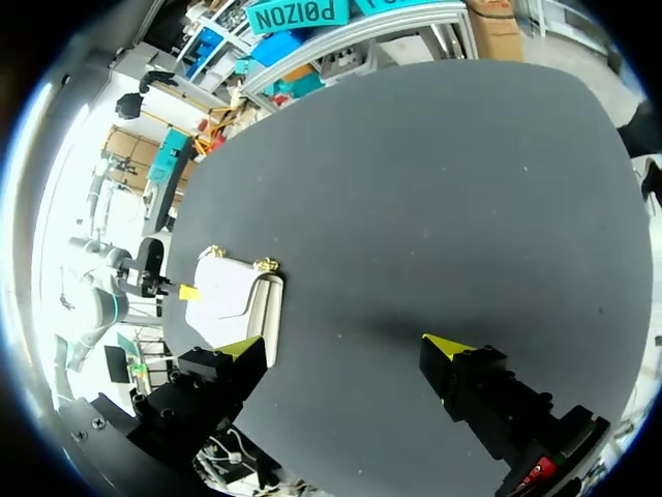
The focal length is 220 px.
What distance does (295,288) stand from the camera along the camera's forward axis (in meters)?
0.273

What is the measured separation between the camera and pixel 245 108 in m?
2.163

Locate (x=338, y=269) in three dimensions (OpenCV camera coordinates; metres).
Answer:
(-0.004, 0.014, 0.246)

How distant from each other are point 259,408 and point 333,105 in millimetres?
523

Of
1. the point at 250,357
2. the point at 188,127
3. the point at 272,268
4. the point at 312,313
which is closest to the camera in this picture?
the point at 250,357

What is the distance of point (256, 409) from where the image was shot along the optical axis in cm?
27.6

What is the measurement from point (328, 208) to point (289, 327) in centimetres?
16.0

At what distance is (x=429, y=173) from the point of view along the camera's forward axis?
0.210 m

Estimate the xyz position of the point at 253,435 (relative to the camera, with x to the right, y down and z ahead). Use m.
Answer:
(-0.159, 0.321, 0.271)

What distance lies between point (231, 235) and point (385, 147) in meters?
0.318

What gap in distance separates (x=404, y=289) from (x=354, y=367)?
9.9cm

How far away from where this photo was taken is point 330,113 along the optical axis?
31.2 cm

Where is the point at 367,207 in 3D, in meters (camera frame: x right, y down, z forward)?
(0.028, -0.055, 0.241)

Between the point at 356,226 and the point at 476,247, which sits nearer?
the point at 476,247

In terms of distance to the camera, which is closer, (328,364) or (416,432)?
(416,432)

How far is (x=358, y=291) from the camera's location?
228mm

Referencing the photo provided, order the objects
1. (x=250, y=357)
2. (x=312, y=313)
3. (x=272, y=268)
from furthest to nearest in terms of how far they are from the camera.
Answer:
(x=272, y=268)
(x=312, y=313)
(x=250, y=357)

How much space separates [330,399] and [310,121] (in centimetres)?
42.4

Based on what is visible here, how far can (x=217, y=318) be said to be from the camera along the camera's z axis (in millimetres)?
262

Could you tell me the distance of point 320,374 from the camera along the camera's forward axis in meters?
0.231

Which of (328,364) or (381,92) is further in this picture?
(381,92)

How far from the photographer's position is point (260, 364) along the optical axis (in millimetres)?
100

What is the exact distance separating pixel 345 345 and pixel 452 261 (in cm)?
13.9
